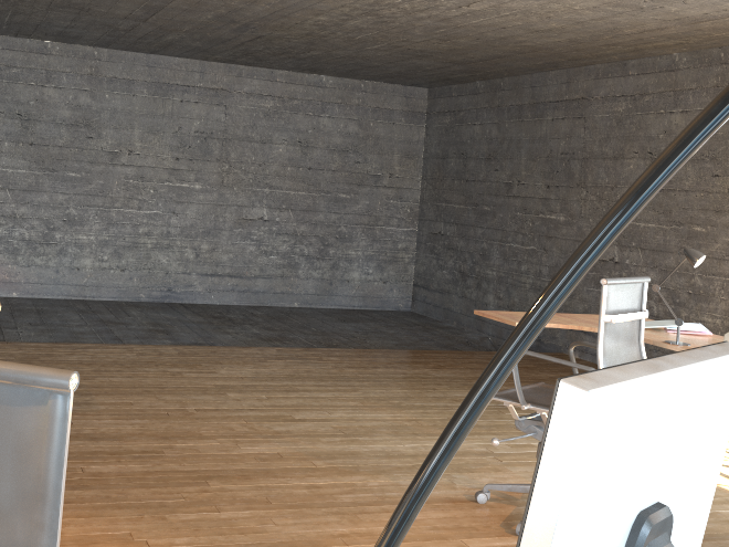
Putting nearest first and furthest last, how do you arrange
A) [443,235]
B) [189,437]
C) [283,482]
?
[283,482] < [189,437] < [443,235]

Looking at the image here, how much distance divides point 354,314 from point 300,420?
17.4 ft

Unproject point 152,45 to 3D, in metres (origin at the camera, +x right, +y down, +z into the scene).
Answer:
(-2.07, -2.22, 9.27)

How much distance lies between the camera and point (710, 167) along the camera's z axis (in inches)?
281

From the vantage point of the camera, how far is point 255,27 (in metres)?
7.67

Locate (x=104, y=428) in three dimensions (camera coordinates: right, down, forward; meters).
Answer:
(-1.29, 0.76, 4.88)

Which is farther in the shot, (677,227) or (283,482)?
(677,227)

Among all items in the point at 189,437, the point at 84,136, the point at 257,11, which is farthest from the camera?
the point at 84,136

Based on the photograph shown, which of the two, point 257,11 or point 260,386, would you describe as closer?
point 260,386

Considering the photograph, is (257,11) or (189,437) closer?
(189,437)

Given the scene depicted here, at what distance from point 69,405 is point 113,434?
12.0ft

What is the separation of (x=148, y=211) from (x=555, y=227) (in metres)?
4.17

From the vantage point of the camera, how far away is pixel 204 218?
34.1 ft

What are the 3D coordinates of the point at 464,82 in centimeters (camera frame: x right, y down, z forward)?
(108, -205, 1039)

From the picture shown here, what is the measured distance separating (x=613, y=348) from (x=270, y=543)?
4.98 feet

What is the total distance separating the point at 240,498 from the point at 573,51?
5061mm

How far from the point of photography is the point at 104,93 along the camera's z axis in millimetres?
9801

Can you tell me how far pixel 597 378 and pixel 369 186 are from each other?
1025 centimetres

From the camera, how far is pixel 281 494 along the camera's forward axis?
4143mm

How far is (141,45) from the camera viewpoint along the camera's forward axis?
30.6 feet

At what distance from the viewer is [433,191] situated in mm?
11051

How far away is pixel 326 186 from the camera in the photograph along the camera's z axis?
35.7 ft

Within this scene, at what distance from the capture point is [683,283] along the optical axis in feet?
24.3
